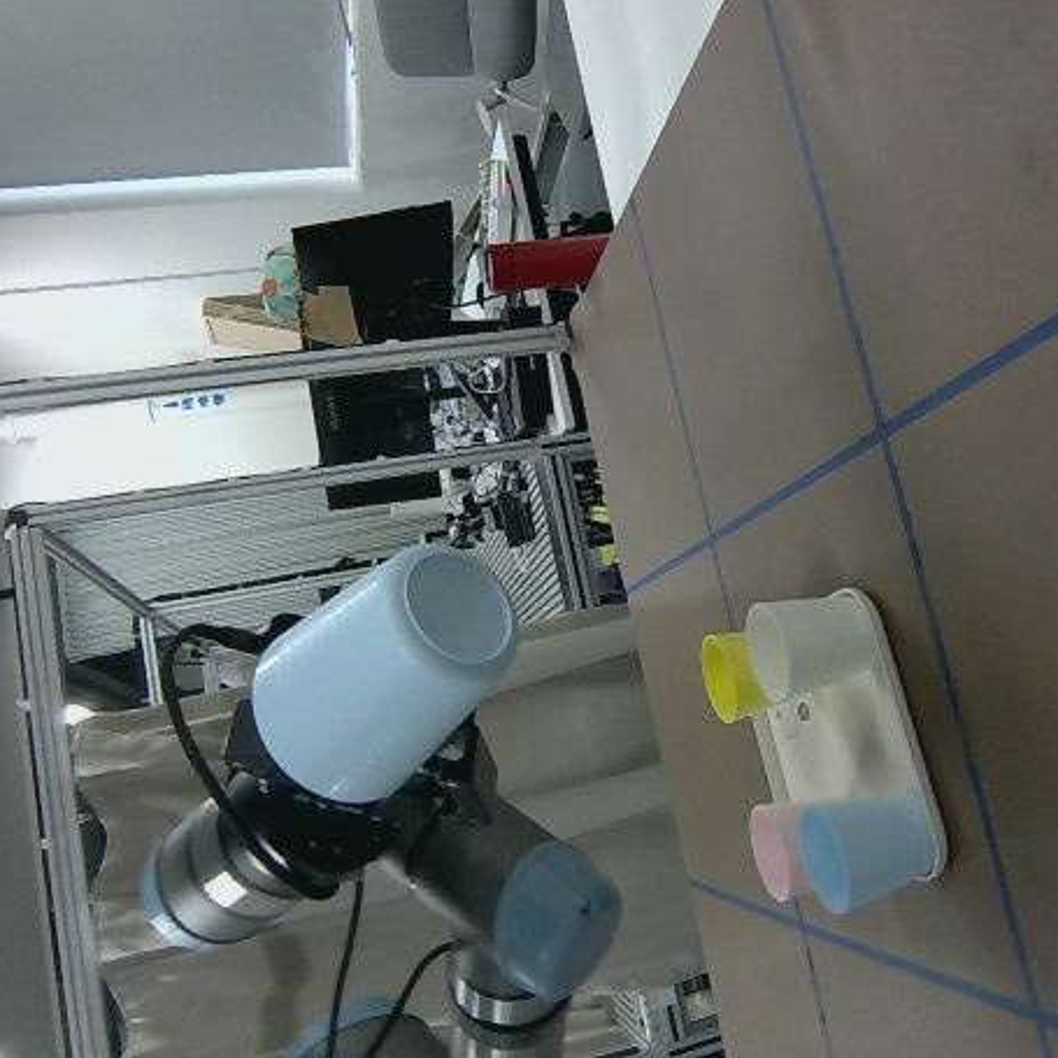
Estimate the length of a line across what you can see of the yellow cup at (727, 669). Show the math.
True size: about 7.3 cm
Endpoints: (715, 635), (745, 716)
Size in pixels = sqrt((745 - 715)^2 + (716 - 635)^2) = 86 px
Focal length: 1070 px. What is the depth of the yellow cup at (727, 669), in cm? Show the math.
Distance from the camera = focal length * true size / size in pixels = 1070 * 7.3 / 86 = 90.8 cm
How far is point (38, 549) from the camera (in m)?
1.876
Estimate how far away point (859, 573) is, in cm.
83.4
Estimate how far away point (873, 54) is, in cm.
69.6
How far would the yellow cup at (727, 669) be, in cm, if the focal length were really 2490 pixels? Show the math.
Distance from the camera = focal length * true size / size in pixels = 2490 * 7.3 / 86 = 211.4 cm
